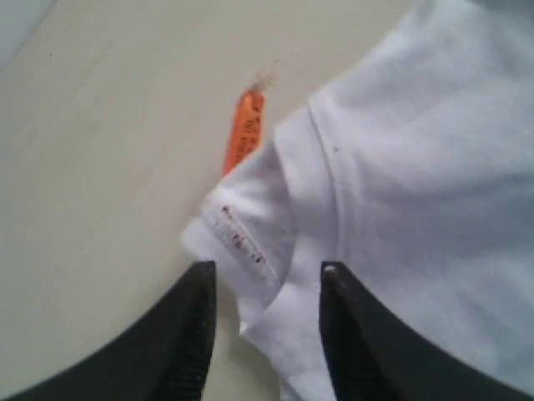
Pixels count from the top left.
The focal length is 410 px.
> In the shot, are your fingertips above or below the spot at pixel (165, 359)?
above
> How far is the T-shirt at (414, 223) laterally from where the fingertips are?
right by 60 mm
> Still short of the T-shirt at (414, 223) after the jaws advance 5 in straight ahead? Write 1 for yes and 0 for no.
0
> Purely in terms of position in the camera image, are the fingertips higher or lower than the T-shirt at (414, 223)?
lower
